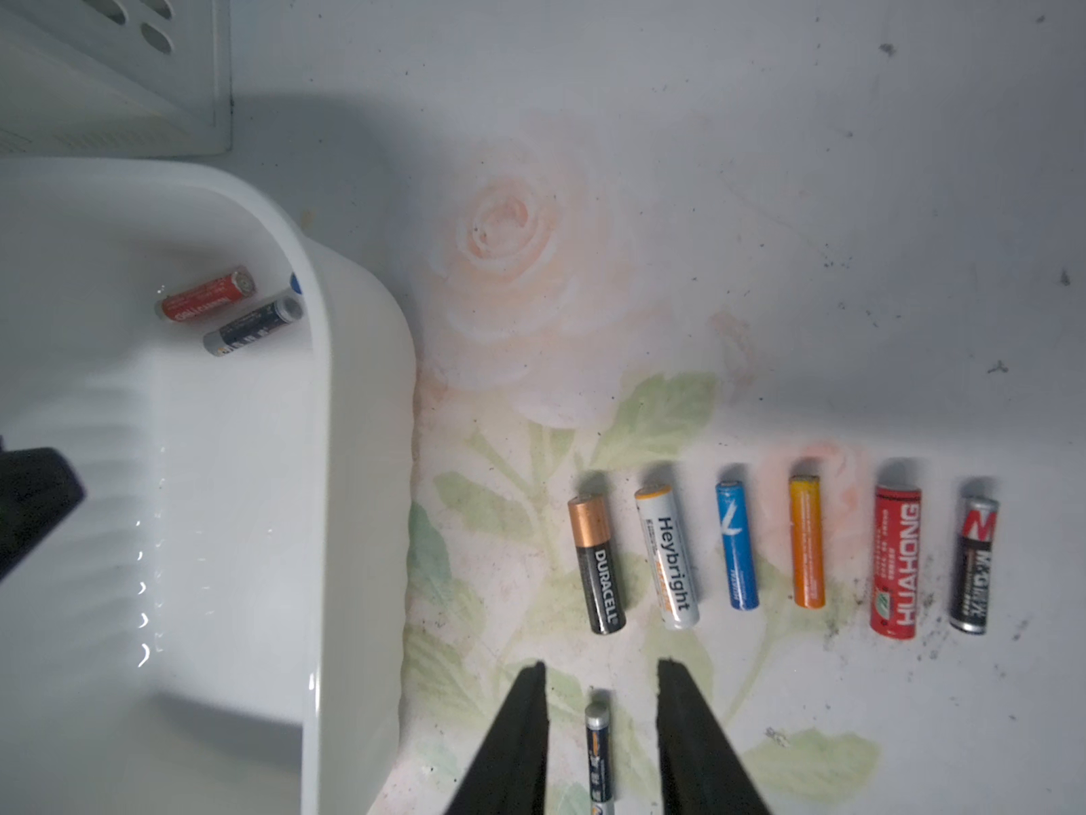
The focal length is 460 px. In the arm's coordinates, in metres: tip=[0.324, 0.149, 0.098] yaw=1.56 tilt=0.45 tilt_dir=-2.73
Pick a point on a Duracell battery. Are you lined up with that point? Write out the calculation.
Duracell battery: pixel (591, 528)
Going straight down, the gripper lands at: (632, 545)
Error right in the picture ≈ -0.013 m
Error up in the picture ≈ 0.009 m
Picture right, in the arm's axes = (cos(yaw), sin(yaw)) = (cos(1.56), sin(1.56)) = (0.011, 1.000)
Picture up, in the arm's axes = (-sin(yaw), cos(yaw)) = (-1.000, 0.011)
Move = error right · picture right + error up · picture up = -0.013 · (0.011, 1.000) + 0.009 · (-1.000, 0.011) = (-0.009, -0.013) m
New position = tip + move = (0.324, 0.149) + (-0.009, -0.013) = (0.315, 0.136) m
Distance to move = √((-0.009)² + (-0.013)²) = 0.016 m
Lined up (within 0.02 m)? 0.016 < 0.02, so yes
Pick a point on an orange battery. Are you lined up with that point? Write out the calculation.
Orange battery: pixel (803, 485)
Going straight down, the gripper lands at: (632, 545)
Error right in the picture ≈ 0.061 m
Error up in the picture ≈ 0.027 m
Picture right, in the arm's axes = (cos(yaw), sin(yaw)) = (cos(1.56), sin(1.56)) = (0.011, 1.000)
Picture up, in the arm's axes = (-sin(yaw), cos(yaw)) = (-1.000, 0.011)
Move = error right · picture right + error up · picture up = 0.061 · (0.011, 1.000) + 0.027 · (-1.000, 0.011) = (-0.026, 0.061) m
New position = tip + move = (0.324, 0.149) + (-0.026, 0.061) = (0.298, 0.210) m
Distance to move = √((-0.026)² + 0.061²) = 0.066 m
Lined up (within 0.02 m)? 0.066 ≥ 0.02, so no
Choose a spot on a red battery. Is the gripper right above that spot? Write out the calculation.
Red battery: pixel (894, 604)
Going straight down, the gripper lands at: (632, 545)
Error right in the picture ≈ 0.089 m
Error up in the picture ≈ -0.010 m
Picture right, in the arm's axes = (cos(yaw), sin(yaw)) = (cos(1.56), sin(1.56)) = (0.011, 1.000)
Picture up, in the arm's axes = (-sin(yaw), cos(yaw)) = (-1.000, 0.011)
Move = error right · picture right + error up · picture up = 0.089 · (0.011, 1.000) + (-0.010) · (-1.000, 0.011) = (0.011, 0.089) m
New position = tip + move = (0.324, 0.149) + (0.011, 0.089) = (0.335, 0.238) m
Distance to move = √(0.011² + 0.089²) = 0.090 m
Lined up (within 0.02 m)? 0.090 ≥ 0.02, so no
